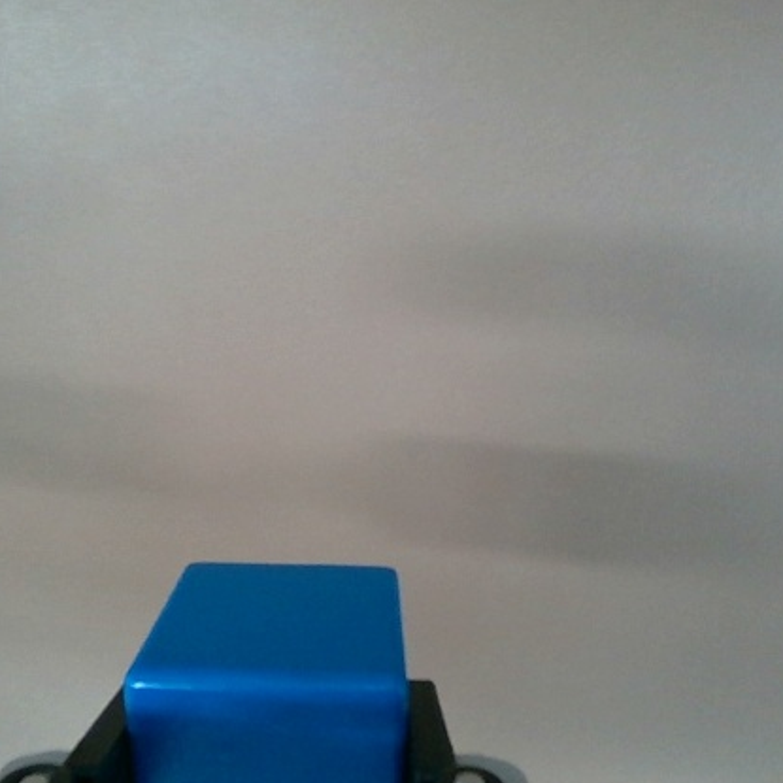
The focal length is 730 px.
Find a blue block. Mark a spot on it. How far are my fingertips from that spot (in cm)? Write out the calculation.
Where the fingertips would meet: pixel (283, 719), depth ≈ 16.4 cm
Blue block: pixel (268, 727), depth ≈ 12.7 cm
Ahead = object depth − fingertip depth = 12.7 − 16.4 = -3.7 cm
Right of the fingertips ≈ 0.0 cm
Down from the fingertips ≈ -1.2 cm
Total distance = √(ahead² + right² + down²) = √((-3.7)² + 0.0² + (-1.2)²) = 3.9 cm
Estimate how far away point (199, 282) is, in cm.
32.3
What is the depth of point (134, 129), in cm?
30.1
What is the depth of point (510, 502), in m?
0.348
